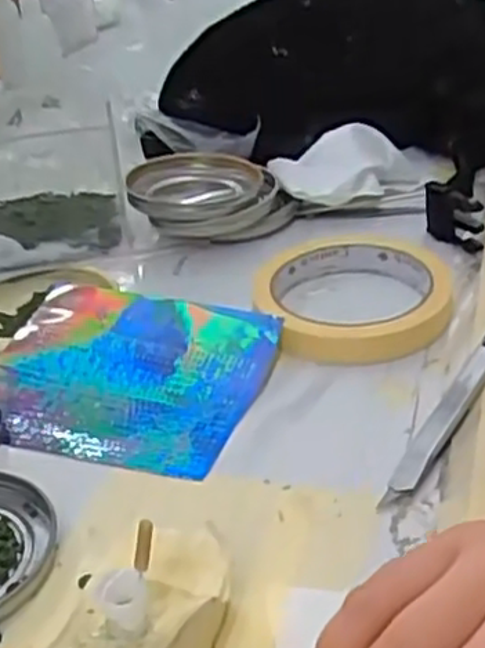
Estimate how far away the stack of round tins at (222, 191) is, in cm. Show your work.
Edges: (129, 203), (297, 204)
Physical size ~ 9.9 cm
Size in pixels = sqrt((297 - 129)**2 + (204 - 203)**2) = 168 px
Focal length ~ 860 px
Distance = focal length * physical size / size in pixels = 860 * 9.9 / 168 = 50.7 cm
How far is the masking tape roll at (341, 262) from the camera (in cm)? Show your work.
Edges: (253, 301), (454, 301)
Physical size ~ 9.9 cm
Size in pixels = 454 - 253 = 201 px
Distance = focal length * physical size / size in pixels = 860 * 9.9 / 201 = 42.4 cm
